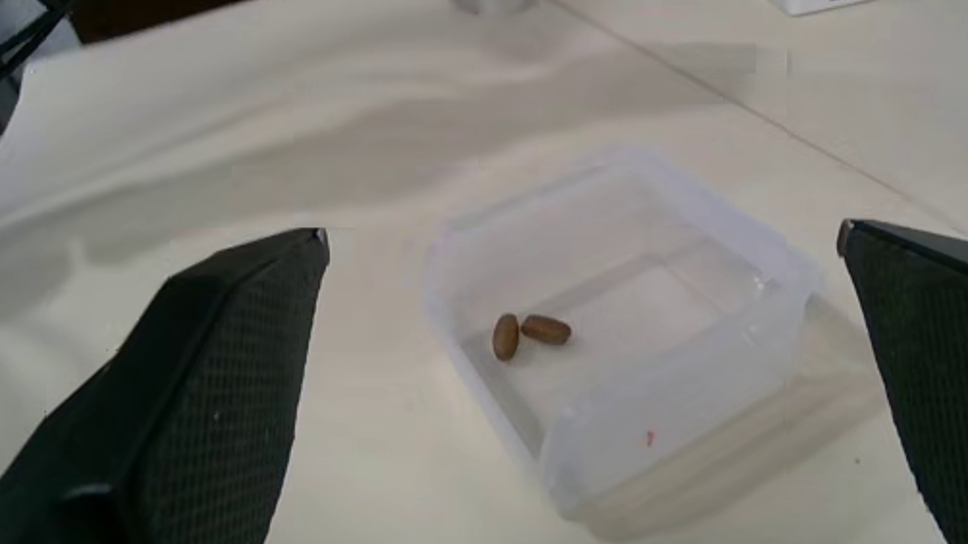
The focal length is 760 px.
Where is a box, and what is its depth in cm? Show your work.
Position in the image: (679, 292)
Edge pixels: (472, 394), (755, 220)
Apparent size = sqrt((755 - 472)**2 + (394 - 220)**2) = 332 px
Real size ~ 13.1 cm
Distance = focal length * real size / apparent size = 760 * 13.1 / 332 = 30.0 cm
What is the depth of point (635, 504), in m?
0.222
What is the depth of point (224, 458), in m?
0.069
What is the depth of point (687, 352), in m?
0.233
